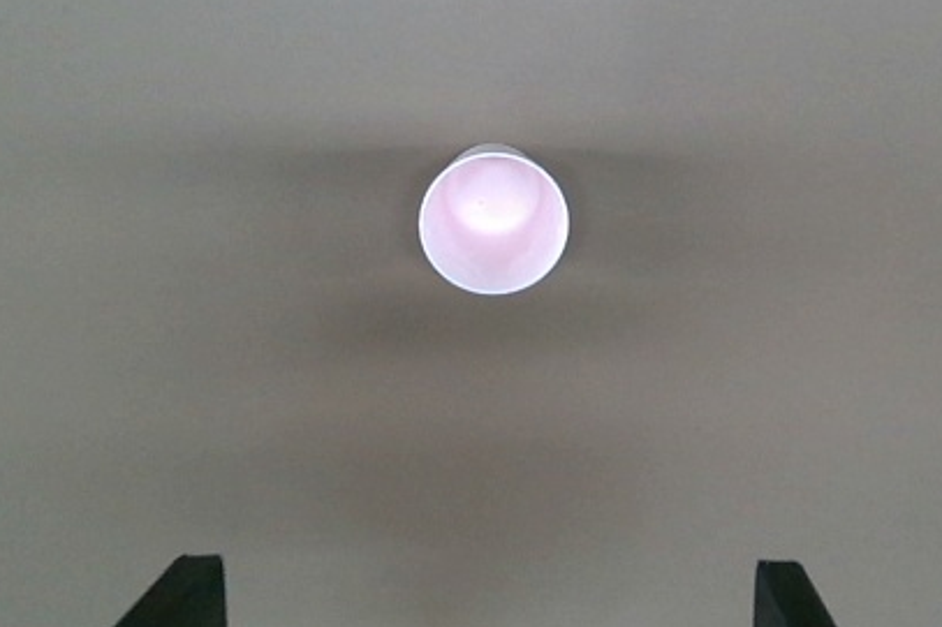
what correction lines the end effector up with the pink cup at (494, 214)? horizontal and vertical
A. 2.5 cm to the right and 4.6 cm up
B. 2.5 cm to the left and 4.6 cm down
C. 2.5 cm to the left and 4.6 cm up
D. 2.5 cm to the right and 4.6 cm down
C

How much does the wrist need to advance for the fingertips to be even with the pink cup at (494, 214)?
A. 22.6 cm
B. 64.0 cm
C. 38.1 cm
D. 13.5 cm
C

